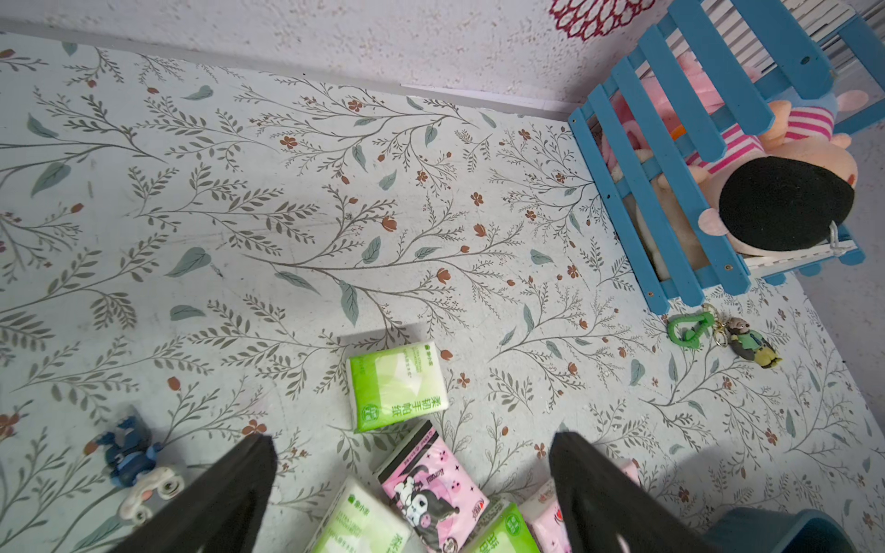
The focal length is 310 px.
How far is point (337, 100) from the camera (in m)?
0.363
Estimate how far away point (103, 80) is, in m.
0.287
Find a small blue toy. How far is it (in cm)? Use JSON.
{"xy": [130, 461], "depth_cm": 18.9}
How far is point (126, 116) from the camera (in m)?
0.282
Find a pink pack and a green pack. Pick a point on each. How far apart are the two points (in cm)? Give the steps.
Pink pack: at (425, 480), depth ≈ 23.1 cm
Green pack: at (398, 385), depth ≈ 24.6 cm
Offset across the image ≈ 6.6 cm
Depth offset = 24.6 − 23.1 = 1.5 cm
Distance = √(offset across the image² + depth offset²) = √(6.6² + 1.5²) = 6.8 cm
